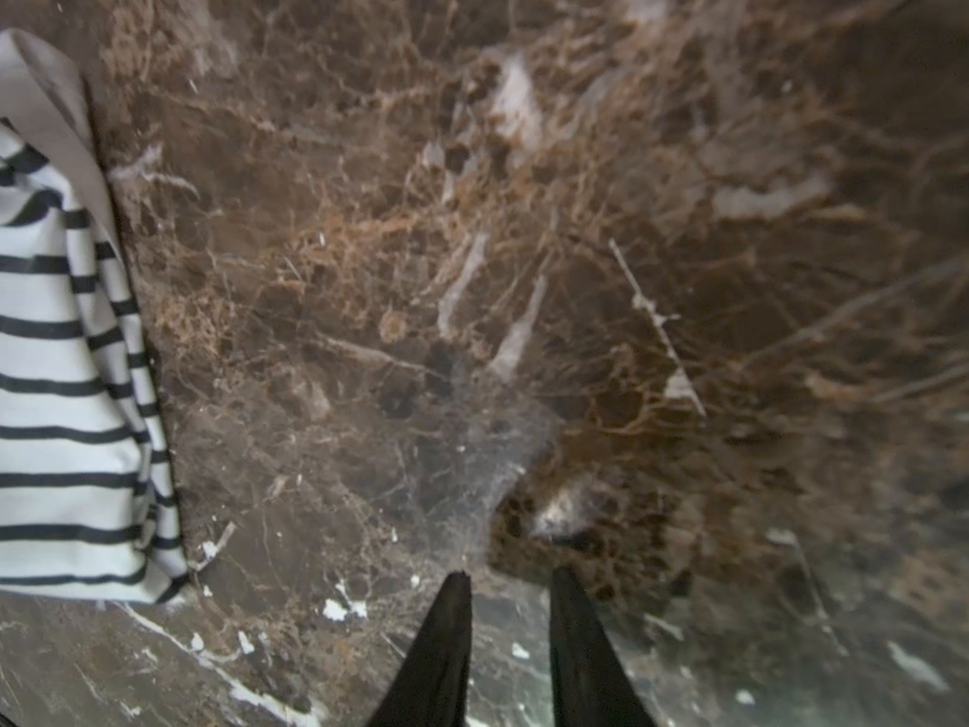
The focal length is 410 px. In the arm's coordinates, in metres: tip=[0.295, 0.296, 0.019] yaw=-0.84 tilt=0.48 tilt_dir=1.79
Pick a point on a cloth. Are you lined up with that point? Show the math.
Cloth: at (53, 498)
Going straight down, the gripper lands at: (523, 574)
Offset right in the picture ≈ -0.179 m
Offset up in the picture ≈ -0.013 m, after correcting for the viewing angle (in raw pixels, the point is above the landing spot)
Picture right, in the arm's axes = (cos(yaw), sin(yaw)) = (cos(-0.84), sin(-0.84)) = (0.667, -0.745)
Picture up, in the arm's axes = (-sin(yaw), cos(yaw)) = (0.745, 0.667)
Move = offset right × picture right + offset up × picture up = -0.179 × (0.667, -0.745) + (-0.013) × (0.745, 0.667) = (-0.129, 0.125) m
Goal = tip + move = (0.295, 0.296) + (-0.129, 0.125) = (0.166, 0.421) m
Length of the move = √((-0.129)² + 0.125²) = 0.180 m
Lined up (within 0.02 m)? 0.180 ≥ 0.02, so no
